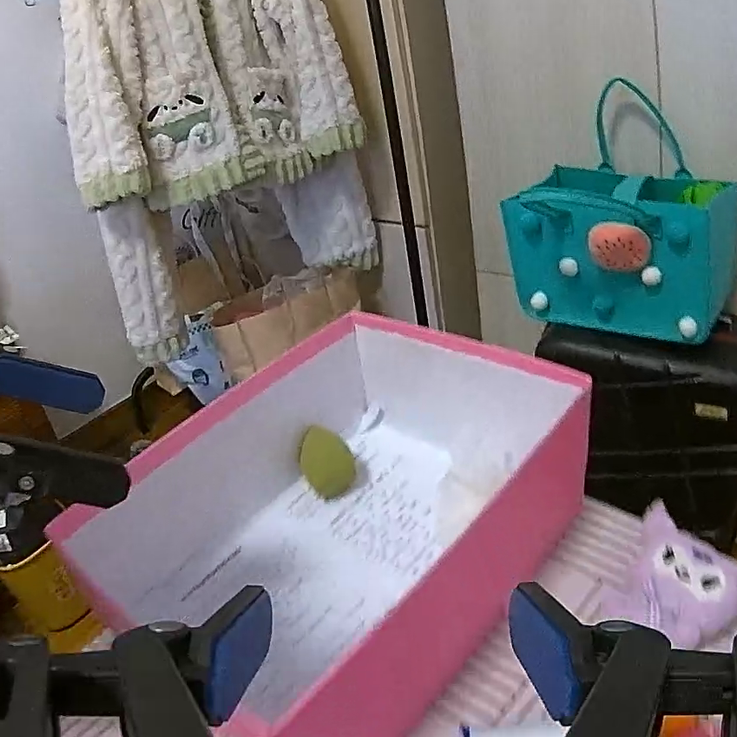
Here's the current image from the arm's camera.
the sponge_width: 6 cm
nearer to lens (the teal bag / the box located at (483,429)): the box
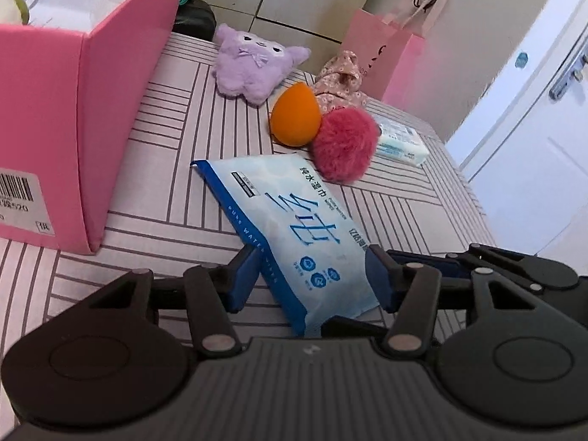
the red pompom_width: 4 cm
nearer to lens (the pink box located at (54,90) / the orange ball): the pink box
